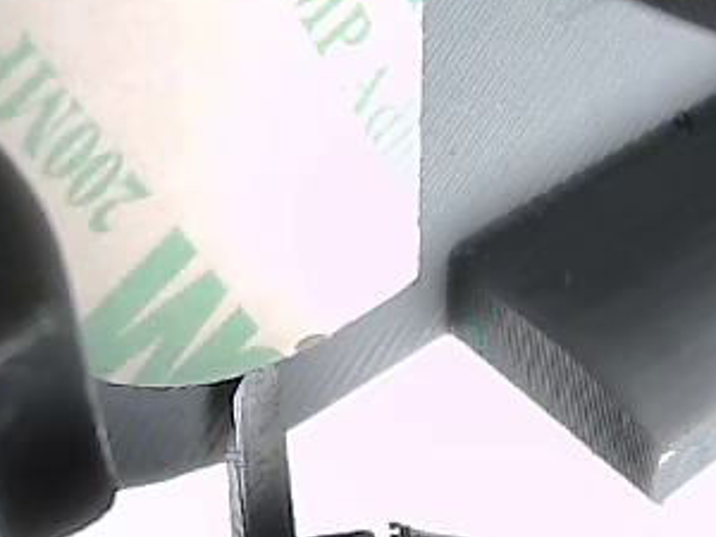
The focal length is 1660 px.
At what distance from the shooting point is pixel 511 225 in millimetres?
116

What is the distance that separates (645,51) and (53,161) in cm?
5.0

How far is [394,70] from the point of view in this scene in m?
0.10

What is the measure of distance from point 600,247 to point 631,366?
0.035 feet

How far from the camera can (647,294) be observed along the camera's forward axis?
0.369 ft

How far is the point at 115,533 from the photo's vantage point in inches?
7.89

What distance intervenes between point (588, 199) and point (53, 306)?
0.06 metres

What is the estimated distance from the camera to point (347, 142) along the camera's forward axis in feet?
0.32

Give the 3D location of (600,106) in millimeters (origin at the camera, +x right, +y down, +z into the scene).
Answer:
(17, -12, 116)

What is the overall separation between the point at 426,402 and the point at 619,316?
11.6cm

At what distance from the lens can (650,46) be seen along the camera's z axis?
0.12 meters

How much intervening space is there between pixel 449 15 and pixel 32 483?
0.05 metres

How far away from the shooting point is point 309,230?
101 mm

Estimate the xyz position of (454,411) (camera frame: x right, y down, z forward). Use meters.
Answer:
(0.014, 0.020, 0.232)

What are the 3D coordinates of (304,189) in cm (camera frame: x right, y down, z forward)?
(-0.3, -0.5, 9.8)

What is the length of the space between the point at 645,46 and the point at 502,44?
1.6 centimetres

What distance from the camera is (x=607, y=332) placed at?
110 millimetres

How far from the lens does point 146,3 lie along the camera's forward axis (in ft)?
0.27
